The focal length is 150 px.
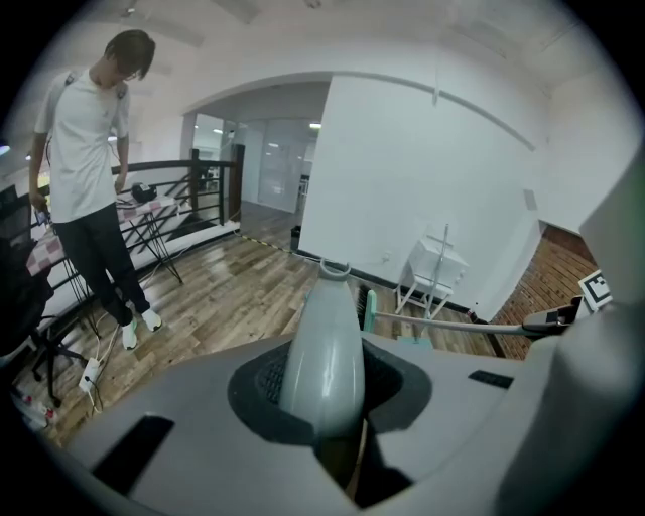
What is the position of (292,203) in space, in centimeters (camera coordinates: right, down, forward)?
(-82.7, -136.8, 371.1)

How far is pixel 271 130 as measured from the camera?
3115mm

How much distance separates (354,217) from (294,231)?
2.631 ft

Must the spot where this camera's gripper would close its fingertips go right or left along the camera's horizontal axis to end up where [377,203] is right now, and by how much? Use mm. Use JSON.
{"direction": "right", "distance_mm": 508}

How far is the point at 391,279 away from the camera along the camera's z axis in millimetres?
1666

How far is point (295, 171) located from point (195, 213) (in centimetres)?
241.8

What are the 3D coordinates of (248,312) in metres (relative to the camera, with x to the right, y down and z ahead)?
(-0.571, 0.420, 1.024)

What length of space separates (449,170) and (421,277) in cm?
104.1

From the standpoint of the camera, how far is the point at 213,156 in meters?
3.161

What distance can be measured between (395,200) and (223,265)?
1.854m

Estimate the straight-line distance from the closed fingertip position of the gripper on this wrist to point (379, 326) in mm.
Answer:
1278

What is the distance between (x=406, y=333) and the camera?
3.768ft

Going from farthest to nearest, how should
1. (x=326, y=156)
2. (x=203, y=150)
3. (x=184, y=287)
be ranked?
1. (x=203, y=150)
2. (x=326, y=156)
3. (x=184, y=287)

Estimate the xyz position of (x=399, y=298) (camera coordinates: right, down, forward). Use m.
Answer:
(0.761, 0.434, 1.438)

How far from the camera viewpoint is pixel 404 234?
1436 mm

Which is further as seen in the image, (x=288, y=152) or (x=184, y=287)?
(x=288, y=152)

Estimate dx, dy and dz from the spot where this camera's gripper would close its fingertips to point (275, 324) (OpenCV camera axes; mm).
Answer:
(-363, 431, 899)

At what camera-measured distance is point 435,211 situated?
1252mm

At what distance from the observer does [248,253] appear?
67.60 inches

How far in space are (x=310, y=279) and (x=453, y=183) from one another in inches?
66.81

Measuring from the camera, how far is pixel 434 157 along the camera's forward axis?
107.3 centimetres

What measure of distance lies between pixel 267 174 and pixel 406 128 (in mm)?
3562

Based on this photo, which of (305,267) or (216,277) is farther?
(305,267)

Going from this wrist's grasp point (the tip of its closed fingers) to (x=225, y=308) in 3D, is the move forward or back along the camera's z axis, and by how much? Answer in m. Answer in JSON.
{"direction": "forward", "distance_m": 0.879}

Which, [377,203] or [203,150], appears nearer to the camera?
[377,203]

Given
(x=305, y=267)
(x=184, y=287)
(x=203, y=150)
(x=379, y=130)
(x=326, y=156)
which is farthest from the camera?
(x=203, y=150)

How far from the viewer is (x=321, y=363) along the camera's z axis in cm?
6.7
